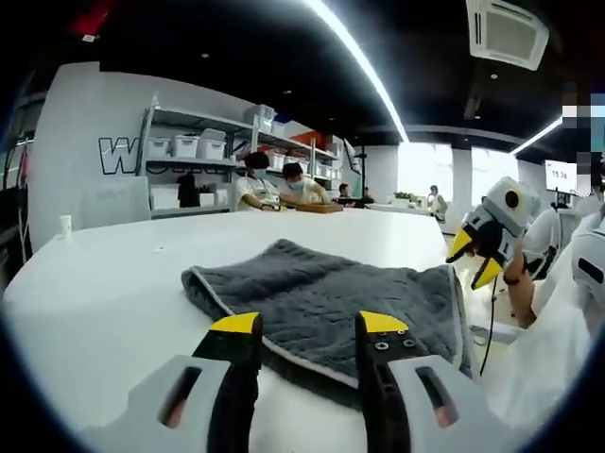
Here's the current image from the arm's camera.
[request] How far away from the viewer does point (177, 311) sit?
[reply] Approximately 18.3 centimetres
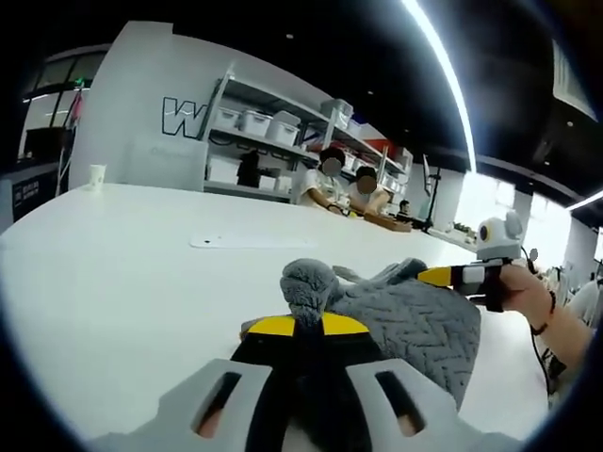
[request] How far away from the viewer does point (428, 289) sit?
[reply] Approximately 19.3 centimetres
